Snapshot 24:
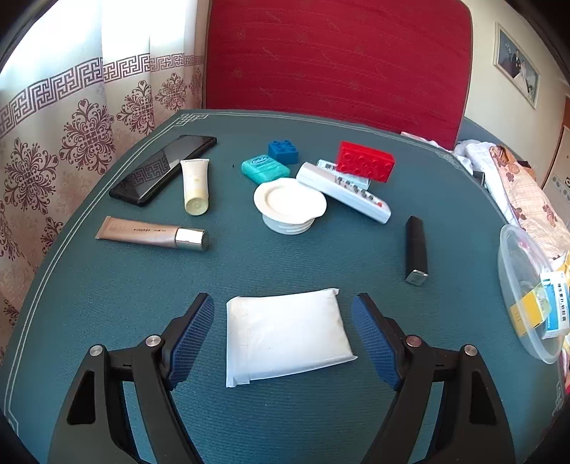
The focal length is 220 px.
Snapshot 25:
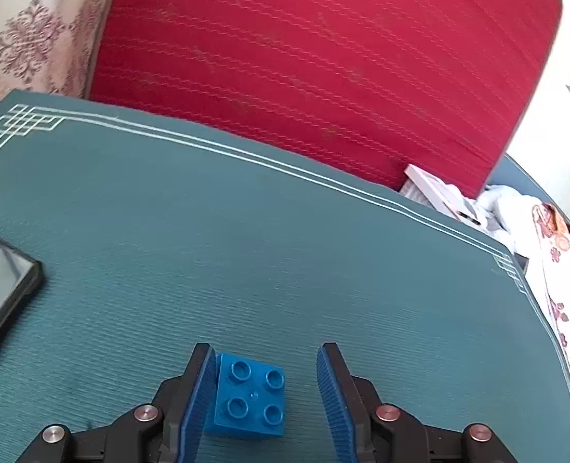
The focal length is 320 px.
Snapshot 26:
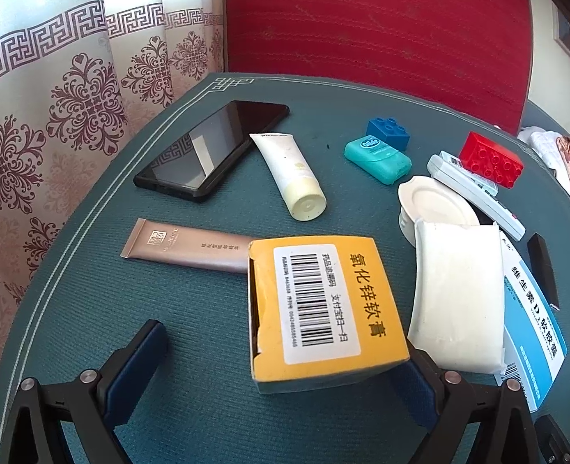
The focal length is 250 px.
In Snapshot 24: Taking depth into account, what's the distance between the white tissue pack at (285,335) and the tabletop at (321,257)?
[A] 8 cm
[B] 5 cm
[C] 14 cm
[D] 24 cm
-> [A] 8 cm
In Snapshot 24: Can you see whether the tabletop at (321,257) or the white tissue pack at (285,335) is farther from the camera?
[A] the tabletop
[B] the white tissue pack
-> [A] the tabletop
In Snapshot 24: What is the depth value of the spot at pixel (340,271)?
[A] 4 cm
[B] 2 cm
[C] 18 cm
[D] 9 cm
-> [C] 18 cm
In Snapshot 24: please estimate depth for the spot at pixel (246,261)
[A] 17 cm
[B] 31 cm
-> [A] 17 cm
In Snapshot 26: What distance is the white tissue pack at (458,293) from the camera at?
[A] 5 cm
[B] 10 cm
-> [B] 10 cm
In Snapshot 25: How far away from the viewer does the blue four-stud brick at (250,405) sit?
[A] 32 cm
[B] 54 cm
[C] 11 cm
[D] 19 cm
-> [C] 11 cm
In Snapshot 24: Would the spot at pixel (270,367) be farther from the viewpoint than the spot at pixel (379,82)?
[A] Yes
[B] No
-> [B] No
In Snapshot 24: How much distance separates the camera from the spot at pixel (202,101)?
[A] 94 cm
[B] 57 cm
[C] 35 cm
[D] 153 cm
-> [A] 94 cm
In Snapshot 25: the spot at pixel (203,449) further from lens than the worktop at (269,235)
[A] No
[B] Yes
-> [A] No
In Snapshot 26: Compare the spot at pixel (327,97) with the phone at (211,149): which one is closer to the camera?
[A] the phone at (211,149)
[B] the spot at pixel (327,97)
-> [A] the phone at (211,149)
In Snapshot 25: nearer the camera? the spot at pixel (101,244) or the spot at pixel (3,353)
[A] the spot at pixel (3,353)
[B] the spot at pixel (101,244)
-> [A] the spot at pixel (3,353)
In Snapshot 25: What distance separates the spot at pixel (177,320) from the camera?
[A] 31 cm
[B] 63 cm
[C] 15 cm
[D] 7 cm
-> [C] 15 cm
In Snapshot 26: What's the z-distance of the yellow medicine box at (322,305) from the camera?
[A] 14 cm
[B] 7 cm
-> [B] 7 cm
